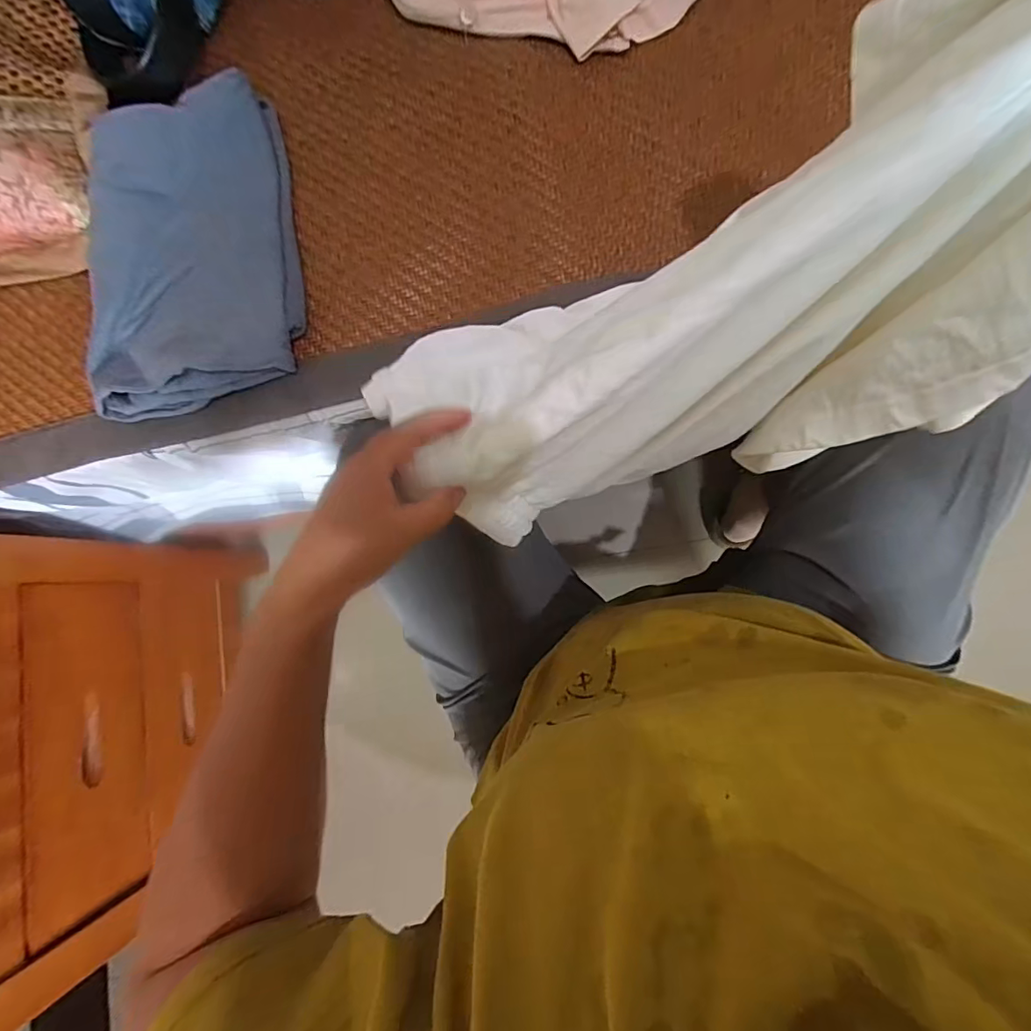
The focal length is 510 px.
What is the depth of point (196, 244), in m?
0.417
